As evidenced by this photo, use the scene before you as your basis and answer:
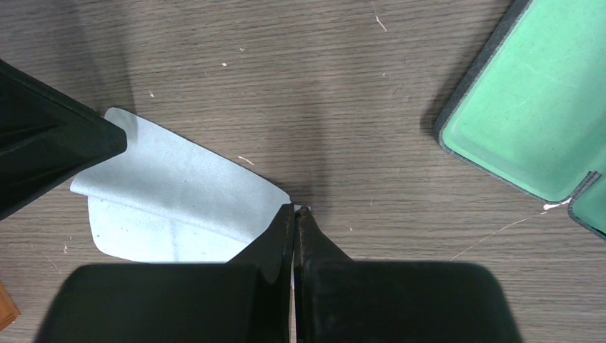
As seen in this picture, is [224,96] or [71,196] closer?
[224,96]

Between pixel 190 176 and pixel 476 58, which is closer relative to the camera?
pixel 476 58

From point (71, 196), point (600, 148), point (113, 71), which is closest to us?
point (600, 148)

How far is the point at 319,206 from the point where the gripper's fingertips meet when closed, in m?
0.028

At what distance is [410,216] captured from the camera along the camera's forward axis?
16.8 cm

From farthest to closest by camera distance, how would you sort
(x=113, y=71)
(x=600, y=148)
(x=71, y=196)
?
(x=71, y=196), (x=113, y=71), (x=600, y=148)

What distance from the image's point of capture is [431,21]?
0.448 feet

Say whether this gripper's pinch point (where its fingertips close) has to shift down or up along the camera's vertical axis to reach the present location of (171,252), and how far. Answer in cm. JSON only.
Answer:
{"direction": "down", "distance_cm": 3.2}

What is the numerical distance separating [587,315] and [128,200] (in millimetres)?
269

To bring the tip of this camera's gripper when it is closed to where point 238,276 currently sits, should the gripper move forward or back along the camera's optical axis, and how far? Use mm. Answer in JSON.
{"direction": "back", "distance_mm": 115}

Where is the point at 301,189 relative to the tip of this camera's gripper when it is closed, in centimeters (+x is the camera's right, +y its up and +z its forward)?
(0.4, 1.0, 2.2)

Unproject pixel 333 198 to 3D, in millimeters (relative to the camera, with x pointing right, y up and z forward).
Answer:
(19, -13, 171)

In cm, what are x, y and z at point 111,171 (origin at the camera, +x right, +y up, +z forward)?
(-10.7, 0.2, 17.5)

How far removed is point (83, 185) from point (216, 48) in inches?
4.30

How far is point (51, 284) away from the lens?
0.225 m

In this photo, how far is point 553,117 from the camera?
140 millimetres

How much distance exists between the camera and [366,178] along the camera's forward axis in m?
0.165

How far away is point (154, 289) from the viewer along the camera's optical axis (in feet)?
0.106

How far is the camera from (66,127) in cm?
13.5

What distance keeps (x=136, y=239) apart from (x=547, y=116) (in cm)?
23.7

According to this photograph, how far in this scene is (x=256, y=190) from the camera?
0.173m

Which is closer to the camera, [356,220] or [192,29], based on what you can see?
[192,29]

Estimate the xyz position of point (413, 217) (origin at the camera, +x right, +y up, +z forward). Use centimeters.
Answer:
(6.2, -2.3, 16.8)

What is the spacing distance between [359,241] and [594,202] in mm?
106

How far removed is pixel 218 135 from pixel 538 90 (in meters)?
0.156

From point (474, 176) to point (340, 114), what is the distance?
2.96 inches

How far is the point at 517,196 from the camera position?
0.513ft
